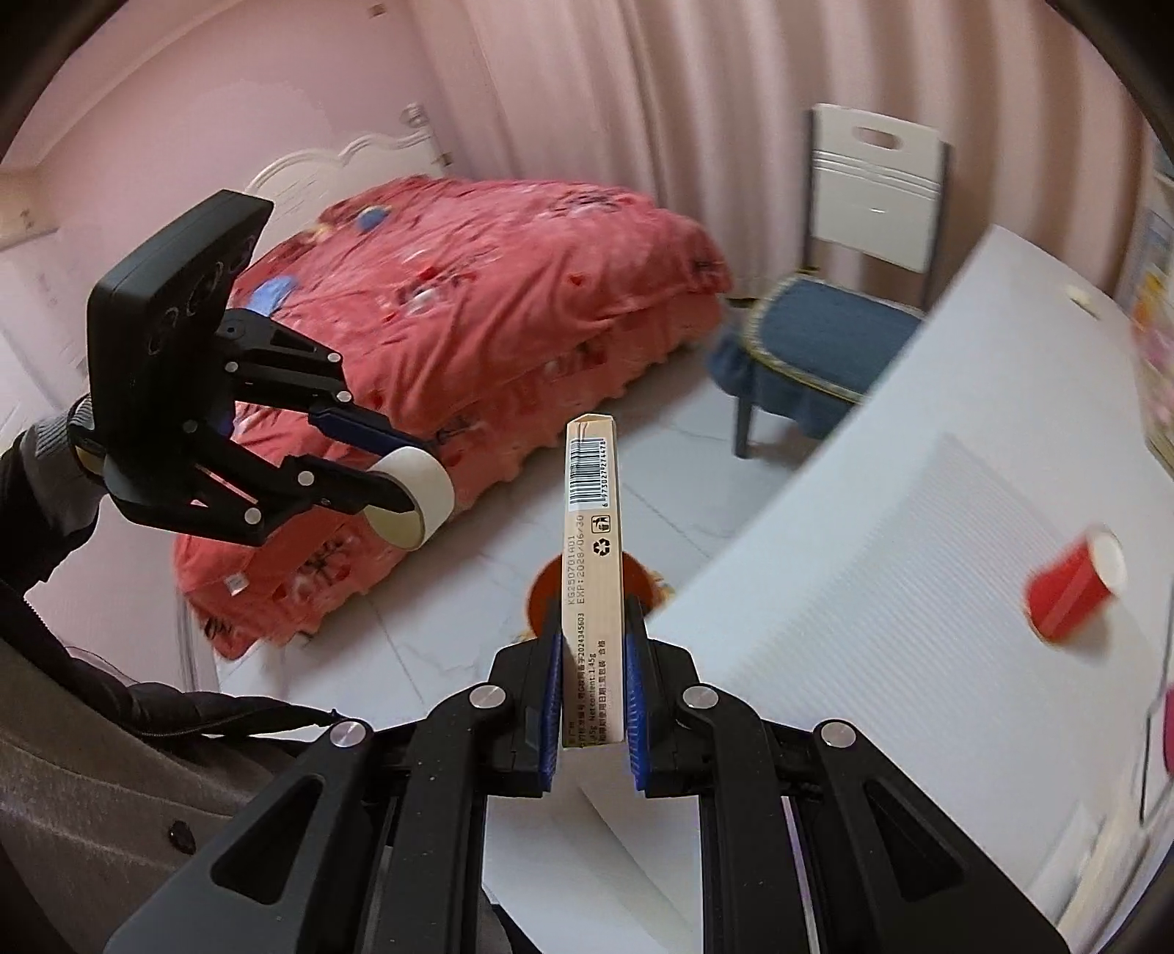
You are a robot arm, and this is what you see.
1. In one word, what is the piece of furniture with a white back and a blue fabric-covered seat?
Chair
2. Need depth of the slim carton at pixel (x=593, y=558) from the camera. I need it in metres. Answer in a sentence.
Measured from the camera, the slim carton at pixel (x=593, y=558) is 0.116 meters away.
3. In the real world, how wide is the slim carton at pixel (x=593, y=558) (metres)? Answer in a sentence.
Side to side, the width of the slim carton at pixel (x=593, y=558) is about 0.016 meters.
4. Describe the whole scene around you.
I'm in a bedroom with pink walls, pink curtains and a bed covered in a red patterned bedspread. A white table with a red cup on it runs along the right, and a chair with a blue seat cover stands beyond it. In front of me, black gripper jaws hold a slim box, and another gripper on the left holds a roll of tape.
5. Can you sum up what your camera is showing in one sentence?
A black gripper is holding a slim box with a barcode in a bedroom, while a second gripper to the left holds a roll of tape.
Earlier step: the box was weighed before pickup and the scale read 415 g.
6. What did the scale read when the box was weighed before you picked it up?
415 g
